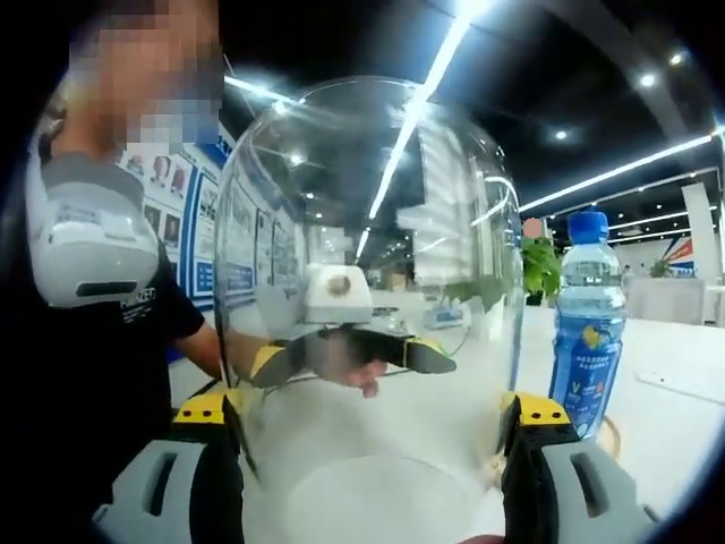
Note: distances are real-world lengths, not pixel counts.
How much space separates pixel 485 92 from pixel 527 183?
209.4 cm

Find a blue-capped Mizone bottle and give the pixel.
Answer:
(587,329)

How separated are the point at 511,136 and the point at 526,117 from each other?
1.408ft

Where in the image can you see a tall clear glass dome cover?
(363,283)

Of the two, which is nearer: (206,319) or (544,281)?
(544,281)

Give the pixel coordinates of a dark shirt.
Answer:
(79, 375)

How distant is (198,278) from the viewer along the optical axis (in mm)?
1634

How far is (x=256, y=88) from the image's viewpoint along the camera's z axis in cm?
135.7

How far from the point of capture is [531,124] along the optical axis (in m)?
1.962

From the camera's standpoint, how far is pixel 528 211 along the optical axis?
13.507ft

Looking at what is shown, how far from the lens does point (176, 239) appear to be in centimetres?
129.8

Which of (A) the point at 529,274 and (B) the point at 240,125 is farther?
(B) the point at 240,125

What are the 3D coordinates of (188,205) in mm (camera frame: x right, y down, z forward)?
(-1456, -587, 1427)

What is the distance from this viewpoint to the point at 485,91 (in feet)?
5.657

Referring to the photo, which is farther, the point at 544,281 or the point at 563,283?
the point at 544,281

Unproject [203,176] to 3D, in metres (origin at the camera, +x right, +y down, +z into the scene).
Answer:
(-1.487, -0.912, 1.584)

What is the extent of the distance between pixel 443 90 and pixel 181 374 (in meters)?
3.546

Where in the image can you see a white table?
(680, 419)

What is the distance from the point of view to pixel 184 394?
1244 mm

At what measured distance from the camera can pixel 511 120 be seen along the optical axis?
2041 mm

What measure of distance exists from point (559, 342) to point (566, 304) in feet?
0.106
